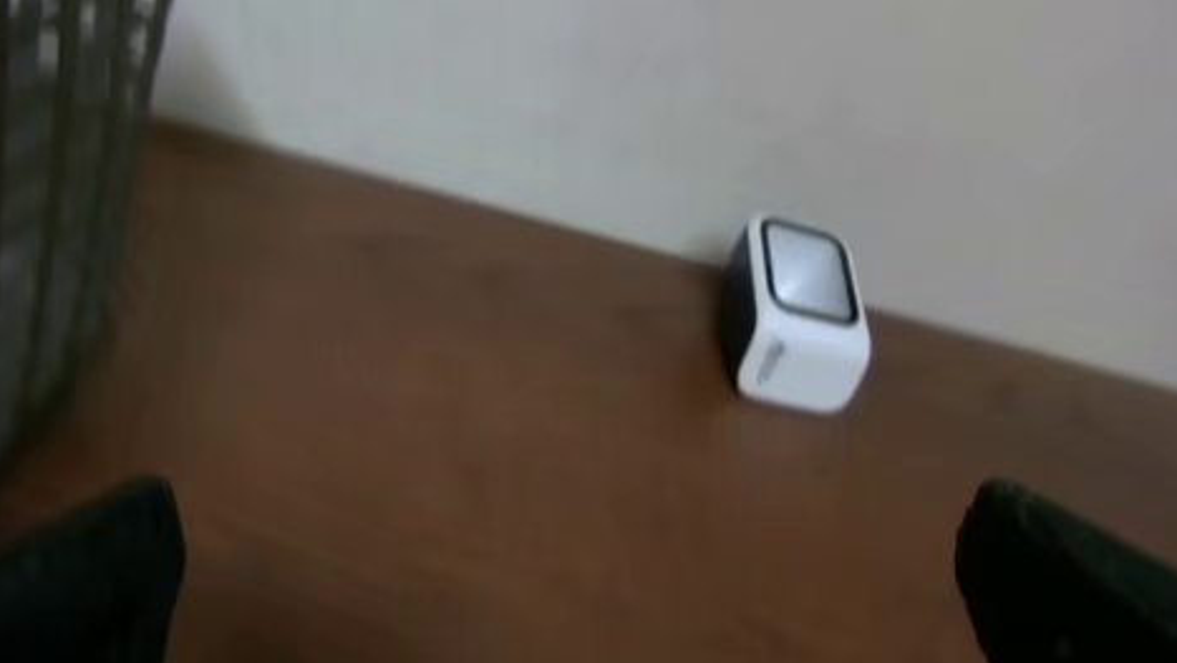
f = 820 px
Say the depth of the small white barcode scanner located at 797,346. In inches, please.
Roughly 21.3 inches
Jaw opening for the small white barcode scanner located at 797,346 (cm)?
Roughly 10.0 centimeters
